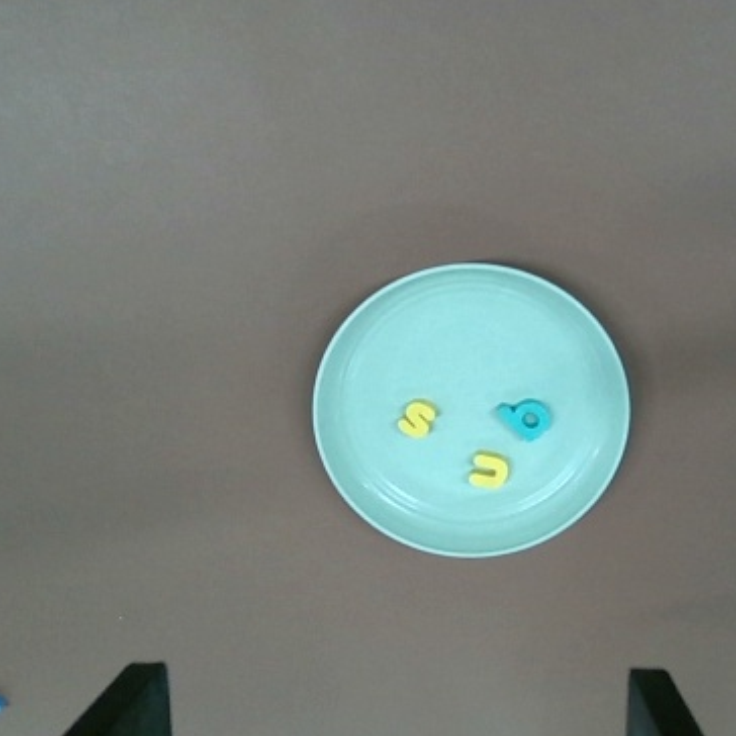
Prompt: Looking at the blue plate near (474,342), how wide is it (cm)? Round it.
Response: 20 centimeters.

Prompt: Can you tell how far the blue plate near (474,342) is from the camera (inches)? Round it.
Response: 20 inches.

